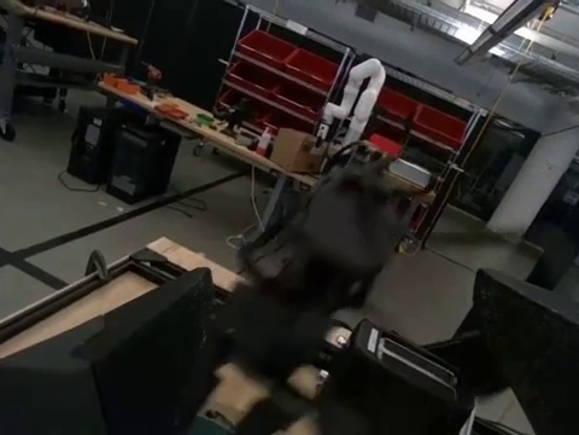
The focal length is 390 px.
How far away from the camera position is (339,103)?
2.759 m

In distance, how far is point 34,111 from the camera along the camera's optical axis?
13.294 ft

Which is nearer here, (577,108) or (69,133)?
(69,133)

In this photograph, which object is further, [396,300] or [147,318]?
[396,300]

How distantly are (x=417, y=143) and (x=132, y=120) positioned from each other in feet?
9.945

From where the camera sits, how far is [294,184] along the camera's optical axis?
10.968ft

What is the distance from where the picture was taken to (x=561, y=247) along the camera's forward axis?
61.0cm

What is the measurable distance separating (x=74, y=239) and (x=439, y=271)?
353.7 cm

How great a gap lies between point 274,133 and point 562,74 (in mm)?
3723

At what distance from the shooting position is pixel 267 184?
463.2cm

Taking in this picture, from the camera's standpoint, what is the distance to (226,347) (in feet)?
0.933

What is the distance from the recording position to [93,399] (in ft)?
0.197

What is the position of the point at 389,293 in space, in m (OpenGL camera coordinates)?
(0.848, -0.640, -3.263)

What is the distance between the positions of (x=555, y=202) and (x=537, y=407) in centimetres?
577.7

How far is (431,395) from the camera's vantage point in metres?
0.600

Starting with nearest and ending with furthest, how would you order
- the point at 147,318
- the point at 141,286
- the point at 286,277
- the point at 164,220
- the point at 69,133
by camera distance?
1. the point at 147,318
2. the point at 286,277
3. the point at 141,286
4. the point at 164,220
5. the point at 69,133

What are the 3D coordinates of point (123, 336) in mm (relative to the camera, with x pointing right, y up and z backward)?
(-28, -20, -68)
